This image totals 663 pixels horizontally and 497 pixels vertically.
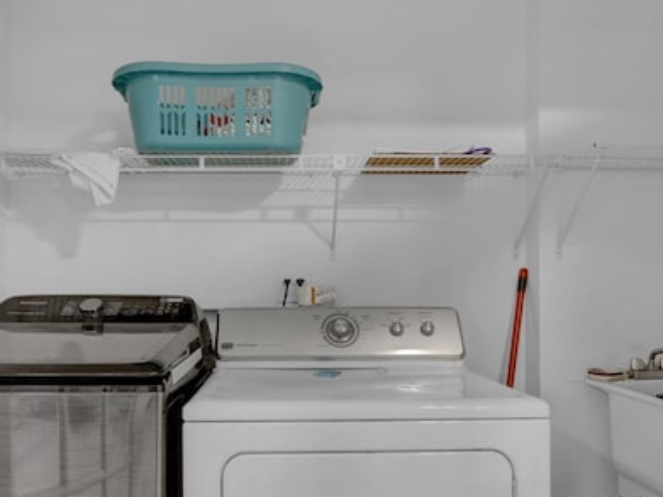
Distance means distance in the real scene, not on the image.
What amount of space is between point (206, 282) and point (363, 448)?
1194 millimetres

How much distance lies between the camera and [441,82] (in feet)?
8.53

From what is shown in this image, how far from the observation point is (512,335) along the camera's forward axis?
2460 mm

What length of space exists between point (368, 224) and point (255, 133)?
683 mm

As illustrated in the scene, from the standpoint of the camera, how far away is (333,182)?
2.49 metres

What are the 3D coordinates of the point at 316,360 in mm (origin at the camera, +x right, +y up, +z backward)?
(-49, -353, -2008)

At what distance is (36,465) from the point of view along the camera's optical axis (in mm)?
1362

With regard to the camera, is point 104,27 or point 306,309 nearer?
point 306,309

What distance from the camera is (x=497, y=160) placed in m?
2.43

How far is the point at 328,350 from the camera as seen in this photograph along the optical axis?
2003 millimetres

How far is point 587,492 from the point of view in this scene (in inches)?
95.4

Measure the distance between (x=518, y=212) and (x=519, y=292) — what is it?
330 mm

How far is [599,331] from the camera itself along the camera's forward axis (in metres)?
2.48

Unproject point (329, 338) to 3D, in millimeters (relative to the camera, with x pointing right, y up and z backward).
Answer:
(-6, -285, -2021)

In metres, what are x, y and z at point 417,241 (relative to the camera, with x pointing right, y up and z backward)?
(0.34, 0.02, -2.55)

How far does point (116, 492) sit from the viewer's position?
4.46ft

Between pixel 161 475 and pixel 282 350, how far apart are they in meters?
0.69

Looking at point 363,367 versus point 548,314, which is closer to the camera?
point 363,367

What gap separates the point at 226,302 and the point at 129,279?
38 centimetres

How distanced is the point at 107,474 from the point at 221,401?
0.96 ft

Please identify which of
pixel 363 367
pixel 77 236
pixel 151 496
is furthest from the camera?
pixel 77 236

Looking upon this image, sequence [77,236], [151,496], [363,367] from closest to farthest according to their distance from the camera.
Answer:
[151,496], [363,367], [77,236]
